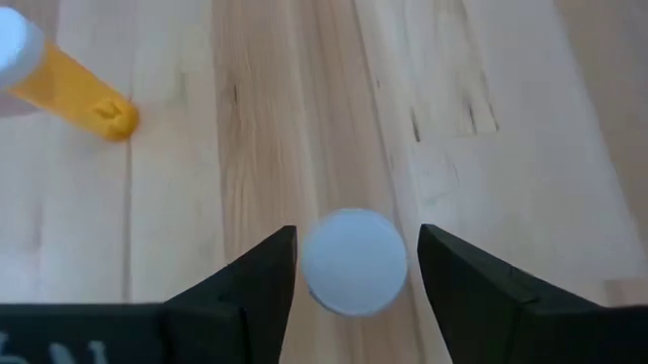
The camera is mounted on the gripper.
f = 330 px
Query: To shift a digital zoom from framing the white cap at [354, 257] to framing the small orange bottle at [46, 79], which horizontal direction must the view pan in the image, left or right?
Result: Left.
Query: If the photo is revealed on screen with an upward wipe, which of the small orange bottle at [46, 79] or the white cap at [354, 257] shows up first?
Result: The white cap.
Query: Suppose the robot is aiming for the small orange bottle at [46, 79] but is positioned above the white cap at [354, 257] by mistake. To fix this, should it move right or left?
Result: Left.
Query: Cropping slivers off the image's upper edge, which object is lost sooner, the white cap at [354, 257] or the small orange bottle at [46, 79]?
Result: The small orange bottle.
